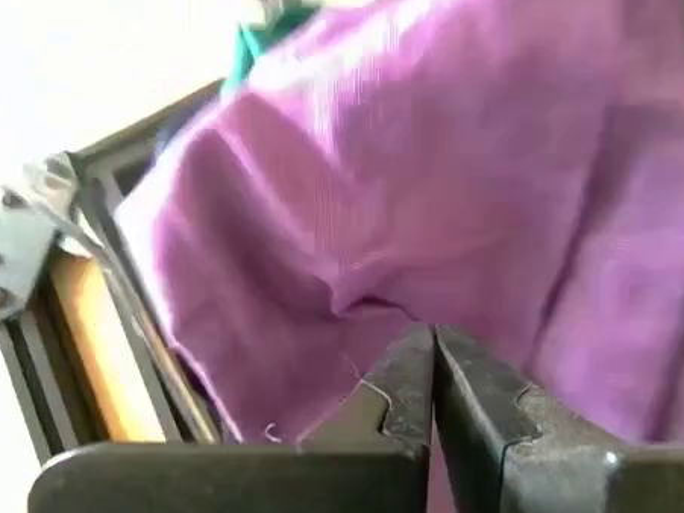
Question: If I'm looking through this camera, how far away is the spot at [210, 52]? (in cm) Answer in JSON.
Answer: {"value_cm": 25.0}

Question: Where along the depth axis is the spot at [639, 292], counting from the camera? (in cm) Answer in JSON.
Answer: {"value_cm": 16.3}

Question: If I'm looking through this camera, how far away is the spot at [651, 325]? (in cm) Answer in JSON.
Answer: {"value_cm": 16.0}

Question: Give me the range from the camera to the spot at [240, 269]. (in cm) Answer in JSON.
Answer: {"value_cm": 16.0}

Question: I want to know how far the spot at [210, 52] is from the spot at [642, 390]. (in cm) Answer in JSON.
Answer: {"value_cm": 24.1}

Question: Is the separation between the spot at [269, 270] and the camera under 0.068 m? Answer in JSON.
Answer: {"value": false}

